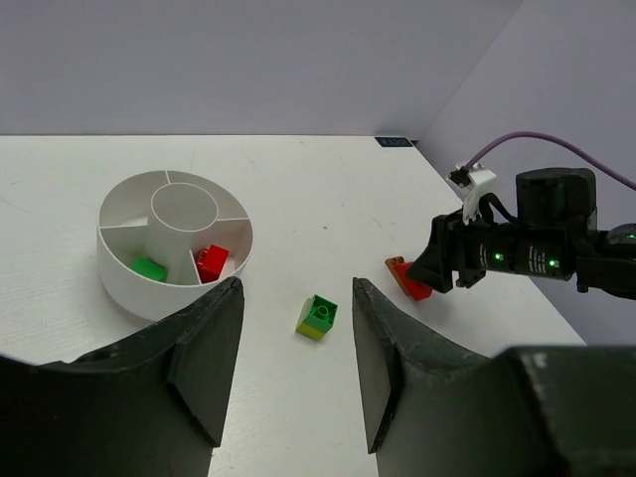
If the red lego @ column 213, row 257 and the green lego @ column 316, row 318 swapped places, which way would the red lego @ column 213, row 257 have to move across the image, right or left? Answer: right
If the red lego @ column 213, row 257 were knocked straight sideways toward the farther of the photo's left and right edges, which edge would it head for, left or right? Answer: right
